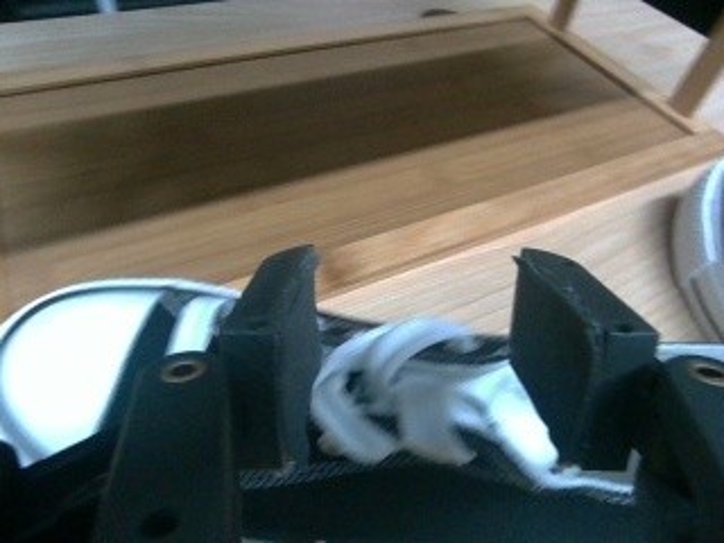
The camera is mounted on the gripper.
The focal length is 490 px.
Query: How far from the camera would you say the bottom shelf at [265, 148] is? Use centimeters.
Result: ~29.1 cm
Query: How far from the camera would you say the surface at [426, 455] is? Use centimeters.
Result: ~13.8 cm
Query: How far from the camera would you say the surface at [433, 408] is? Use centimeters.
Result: ~13.7 cm
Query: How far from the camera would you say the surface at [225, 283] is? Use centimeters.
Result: ~22.9 cm
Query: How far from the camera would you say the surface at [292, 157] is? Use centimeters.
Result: ~28.9 cm
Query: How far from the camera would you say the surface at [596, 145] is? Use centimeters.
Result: ~32.7 cm
